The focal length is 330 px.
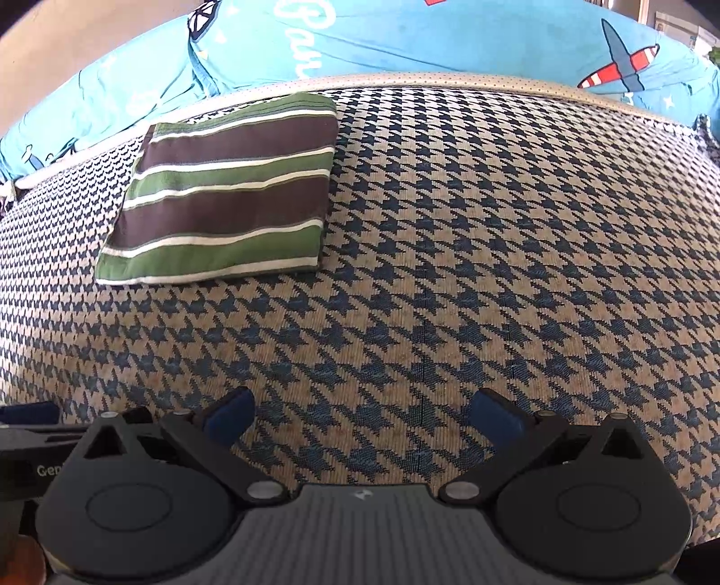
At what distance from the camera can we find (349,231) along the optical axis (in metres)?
0.227

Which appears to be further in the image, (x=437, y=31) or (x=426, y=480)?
(x=437, y=31)

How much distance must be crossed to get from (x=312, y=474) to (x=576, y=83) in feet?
1.840

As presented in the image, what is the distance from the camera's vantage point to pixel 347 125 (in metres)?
0.299

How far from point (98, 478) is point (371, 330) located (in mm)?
148

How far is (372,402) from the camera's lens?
15.8 centimetres

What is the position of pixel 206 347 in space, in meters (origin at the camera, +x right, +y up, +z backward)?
(-0.093, -0.021, -0.185)

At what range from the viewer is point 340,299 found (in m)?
0.194

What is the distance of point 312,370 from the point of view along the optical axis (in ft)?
0.560

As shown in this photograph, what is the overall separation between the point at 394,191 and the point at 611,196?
0.195 m

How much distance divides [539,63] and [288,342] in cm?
48.6

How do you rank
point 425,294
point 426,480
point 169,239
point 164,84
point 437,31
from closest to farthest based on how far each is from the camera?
point 426,480 < point 425,294 < point 169,239 < point 437,31 < point 164,84

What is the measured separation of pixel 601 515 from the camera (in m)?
0.040

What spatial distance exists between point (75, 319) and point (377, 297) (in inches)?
10.32

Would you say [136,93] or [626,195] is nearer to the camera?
[626,195]

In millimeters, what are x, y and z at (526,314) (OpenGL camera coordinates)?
(93, -1, -175)

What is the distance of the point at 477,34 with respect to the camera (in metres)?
0.313

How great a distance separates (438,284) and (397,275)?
0.026 m

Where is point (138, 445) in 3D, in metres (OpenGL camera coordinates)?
(-0.054, -0.032, -0.062)

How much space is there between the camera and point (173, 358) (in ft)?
0.602

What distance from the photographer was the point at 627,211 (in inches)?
8.28

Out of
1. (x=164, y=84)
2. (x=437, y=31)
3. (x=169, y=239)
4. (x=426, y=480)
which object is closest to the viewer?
(x=426, y=480)

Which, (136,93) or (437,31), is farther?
(136,93)
